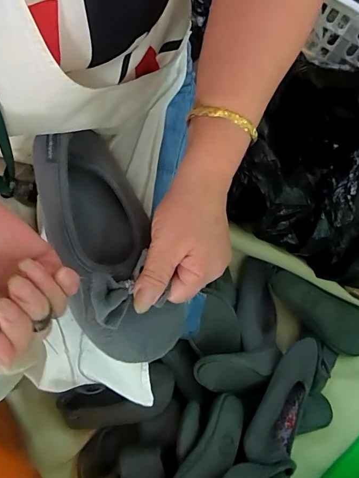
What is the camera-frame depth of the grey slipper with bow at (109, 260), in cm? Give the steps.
Edges: (52, 134), (150, 362)
Real size across the line of sight ≈ 22.0 cm
Size in pixels = √((150 - 52)² + (362 - 134)²) = 248 px
Focal length ≈ 370 px
Depth = focal length · real size / size in pixels = 370 · 22.0 / 248 = 32.8 cm
